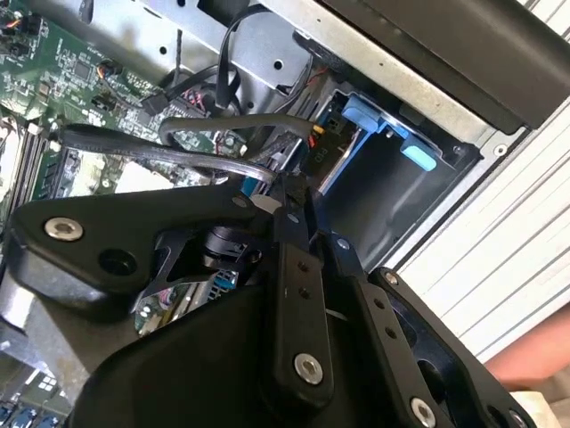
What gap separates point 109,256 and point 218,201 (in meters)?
0.039

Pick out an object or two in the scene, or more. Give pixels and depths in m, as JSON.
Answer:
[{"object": "connector", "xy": [319, 150], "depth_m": 0.159}]

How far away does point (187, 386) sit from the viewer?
5.9 centimetres

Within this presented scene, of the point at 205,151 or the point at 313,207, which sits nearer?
the point at 313,207

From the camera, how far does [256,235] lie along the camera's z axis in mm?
108

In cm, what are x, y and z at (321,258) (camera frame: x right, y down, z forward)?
(1.3, 1.5, 12.0)

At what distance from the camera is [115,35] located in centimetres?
28.3

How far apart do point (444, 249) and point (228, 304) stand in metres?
0.333

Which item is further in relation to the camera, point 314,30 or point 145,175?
point 145,175

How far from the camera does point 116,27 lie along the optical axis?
0.921 ft

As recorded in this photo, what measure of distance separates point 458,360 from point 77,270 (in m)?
0.090

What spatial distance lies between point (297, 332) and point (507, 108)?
0.407 ft

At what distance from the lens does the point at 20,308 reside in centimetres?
6.5

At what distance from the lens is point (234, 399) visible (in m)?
0.060

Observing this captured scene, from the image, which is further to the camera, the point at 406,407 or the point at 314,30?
the point at 314,30

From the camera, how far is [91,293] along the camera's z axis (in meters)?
0.063

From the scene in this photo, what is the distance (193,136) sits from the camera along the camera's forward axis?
12.03 inches

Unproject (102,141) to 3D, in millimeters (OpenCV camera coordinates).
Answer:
(-72, -29, 139)
